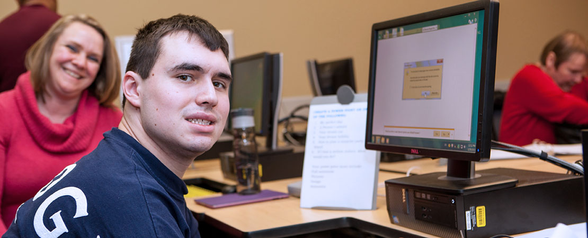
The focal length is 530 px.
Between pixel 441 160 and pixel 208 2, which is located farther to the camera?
pixel 208 2

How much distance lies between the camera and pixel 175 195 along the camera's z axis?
103 cm

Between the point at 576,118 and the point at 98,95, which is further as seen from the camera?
the point at 576,118

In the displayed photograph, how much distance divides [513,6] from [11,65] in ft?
7.59

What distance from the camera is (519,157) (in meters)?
2.10

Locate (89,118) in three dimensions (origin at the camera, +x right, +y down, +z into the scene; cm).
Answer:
(-75, 0, 194)

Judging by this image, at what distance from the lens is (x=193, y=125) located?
39.9 inches

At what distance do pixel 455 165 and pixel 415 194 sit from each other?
13cm

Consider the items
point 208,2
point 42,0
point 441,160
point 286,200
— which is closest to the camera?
point 286,200

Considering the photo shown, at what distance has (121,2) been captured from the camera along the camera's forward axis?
3.63 m

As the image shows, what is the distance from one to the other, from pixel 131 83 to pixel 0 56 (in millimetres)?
1974

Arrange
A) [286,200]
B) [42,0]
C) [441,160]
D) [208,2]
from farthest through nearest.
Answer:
1. [208,2]
2. [42,0]
3. [441,160]
4. [286,200]

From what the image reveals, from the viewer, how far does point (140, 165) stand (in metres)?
0.95

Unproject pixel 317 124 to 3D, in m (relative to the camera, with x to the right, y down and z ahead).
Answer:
(0.07, 0.02, 1.61)

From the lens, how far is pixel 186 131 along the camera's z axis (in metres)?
1.01

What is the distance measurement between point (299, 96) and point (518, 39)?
90.6 inches

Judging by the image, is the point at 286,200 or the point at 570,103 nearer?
the point at 286,200

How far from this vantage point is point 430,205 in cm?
114

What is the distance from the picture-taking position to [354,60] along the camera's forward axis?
4324 millimetres

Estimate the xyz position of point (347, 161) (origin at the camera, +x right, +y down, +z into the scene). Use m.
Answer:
(0.15, 0.12, 1.52)

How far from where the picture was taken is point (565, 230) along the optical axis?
0.89 meters

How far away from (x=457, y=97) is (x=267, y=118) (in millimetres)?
1053

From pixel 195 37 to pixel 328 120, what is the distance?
2.10 feet
